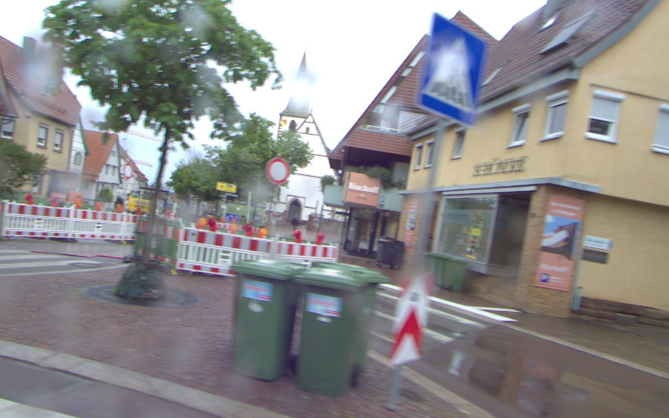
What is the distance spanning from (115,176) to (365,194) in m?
54.8

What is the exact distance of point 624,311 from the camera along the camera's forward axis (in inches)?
521

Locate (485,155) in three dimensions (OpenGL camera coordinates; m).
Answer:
(5.11, 1.73, -16.50)

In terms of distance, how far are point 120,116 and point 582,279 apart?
12159 millimetres

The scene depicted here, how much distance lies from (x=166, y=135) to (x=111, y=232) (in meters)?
12.6

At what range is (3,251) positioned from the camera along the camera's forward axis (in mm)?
10501

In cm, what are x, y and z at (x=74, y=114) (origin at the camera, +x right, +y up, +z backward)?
(-1892, 659, -3244)

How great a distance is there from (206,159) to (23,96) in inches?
442

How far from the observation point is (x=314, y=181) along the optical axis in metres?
75.9

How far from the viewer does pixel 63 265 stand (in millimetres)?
9543

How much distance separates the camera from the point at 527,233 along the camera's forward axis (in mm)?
15032

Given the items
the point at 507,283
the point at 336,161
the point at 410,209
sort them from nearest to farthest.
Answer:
the point at 507,283 → the point at 410,209 → the point at 336,161

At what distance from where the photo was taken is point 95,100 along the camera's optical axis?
6347mm

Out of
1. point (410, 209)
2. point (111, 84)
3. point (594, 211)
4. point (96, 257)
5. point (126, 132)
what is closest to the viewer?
point (111, 84)

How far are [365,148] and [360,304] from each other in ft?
74.1

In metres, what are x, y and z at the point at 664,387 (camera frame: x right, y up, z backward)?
(4.50, -2.37, -6.72)

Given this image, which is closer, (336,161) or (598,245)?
(598,245)

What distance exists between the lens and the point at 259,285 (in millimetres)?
4250

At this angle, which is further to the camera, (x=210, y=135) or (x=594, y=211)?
(x=594, y=211)

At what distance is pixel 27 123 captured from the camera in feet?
84.9

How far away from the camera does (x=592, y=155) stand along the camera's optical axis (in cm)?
1270

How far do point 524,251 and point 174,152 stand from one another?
9765 mm

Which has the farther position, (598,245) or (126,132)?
(598,245)
